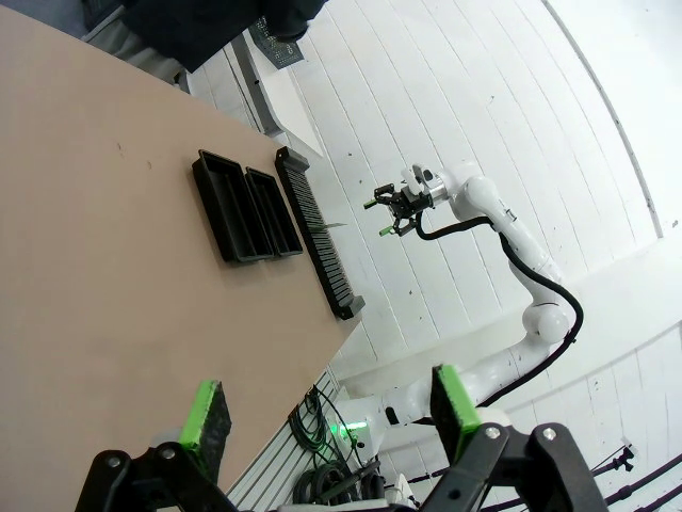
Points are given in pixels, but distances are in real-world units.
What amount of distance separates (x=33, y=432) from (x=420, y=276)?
200.6cm

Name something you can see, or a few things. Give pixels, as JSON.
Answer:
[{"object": "trays", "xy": [226, 204]}]

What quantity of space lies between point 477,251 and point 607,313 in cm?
89.5

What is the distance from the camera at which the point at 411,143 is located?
6.870 ft

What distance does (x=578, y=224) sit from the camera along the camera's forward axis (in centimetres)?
188.6

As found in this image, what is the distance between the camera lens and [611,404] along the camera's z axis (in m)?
1.861

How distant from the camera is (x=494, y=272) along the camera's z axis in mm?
1982

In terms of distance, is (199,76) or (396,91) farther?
(199,76)

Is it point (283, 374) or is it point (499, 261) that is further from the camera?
point (499, 261)

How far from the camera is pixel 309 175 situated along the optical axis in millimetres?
2235

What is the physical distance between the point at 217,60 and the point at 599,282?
110.56 inches

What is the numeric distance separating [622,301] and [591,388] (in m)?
0.555

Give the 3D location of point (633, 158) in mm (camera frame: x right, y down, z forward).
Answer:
(1746, -615, 1766)

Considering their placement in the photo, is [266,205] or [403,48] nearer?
[266,205]

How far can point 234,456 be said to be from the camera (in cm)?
40.6

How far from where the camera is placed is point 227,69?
2311 mm

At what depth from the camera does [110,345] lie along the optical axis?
0.308 meters

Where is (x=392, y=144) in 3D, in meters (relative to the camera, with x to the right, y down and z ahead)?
(0.298, -0.667, 2.120)
